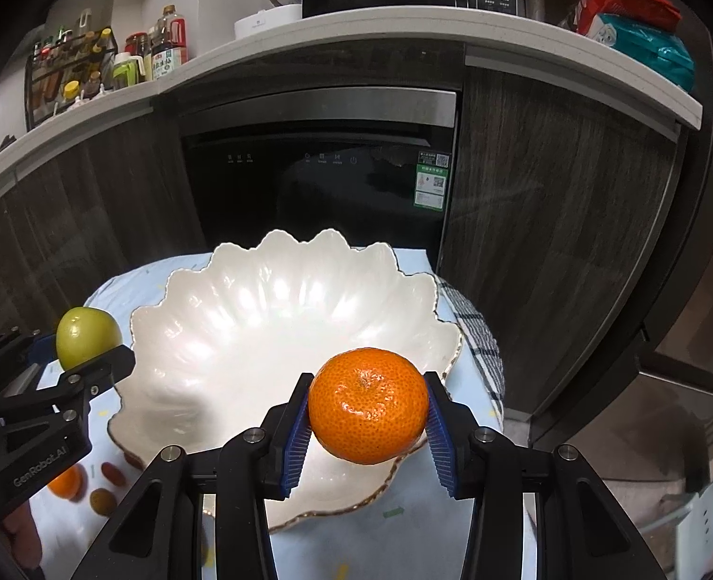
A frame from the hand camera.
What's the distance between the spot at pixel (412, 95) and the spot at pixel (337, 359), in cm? ~35.6 cm
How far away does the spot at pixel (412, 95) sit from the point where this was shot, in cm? Close to 31.1 cm.
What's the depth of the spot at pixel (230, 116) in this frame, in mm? The camera is 438 mm from the spot at pixel (230, 116).
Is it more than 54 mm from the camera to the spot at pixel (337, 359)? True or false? true
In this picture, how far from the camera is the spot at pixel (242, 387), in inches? The camera is 9.2 in from the spot at pixel (242, 387).
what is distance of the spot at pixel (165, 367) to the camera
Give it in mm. Around 222 mm.
